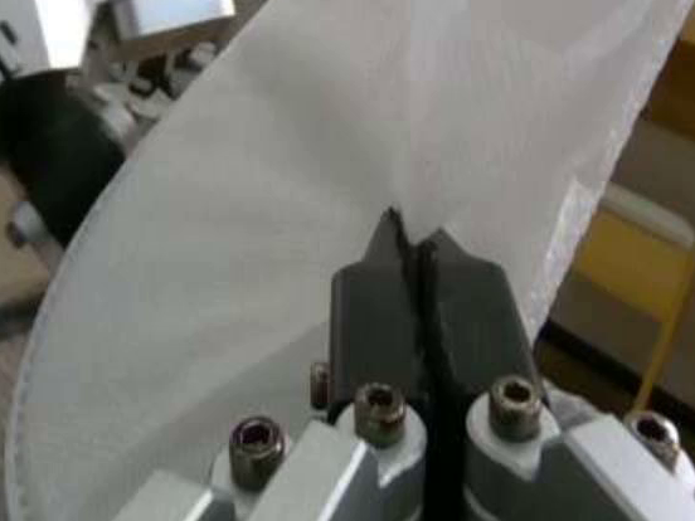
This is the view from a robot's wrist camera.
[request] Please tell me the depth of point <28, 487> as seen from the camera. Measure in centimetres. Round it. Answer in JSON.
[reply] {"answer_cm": 13}
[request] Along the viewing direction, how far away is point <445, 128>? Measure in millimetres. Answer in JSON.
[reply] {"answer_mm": 146}
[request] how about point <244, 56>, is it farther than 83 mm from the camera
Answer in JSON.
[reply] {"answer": true}
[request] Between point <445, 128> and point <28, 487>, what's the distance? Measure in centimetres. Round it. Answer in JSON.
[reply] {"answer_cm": 11}
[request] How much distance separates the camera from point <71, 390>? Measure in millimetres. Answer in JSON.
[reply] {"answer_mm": 142}
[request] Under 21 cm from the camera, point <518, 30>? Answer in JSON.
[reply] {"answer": true}
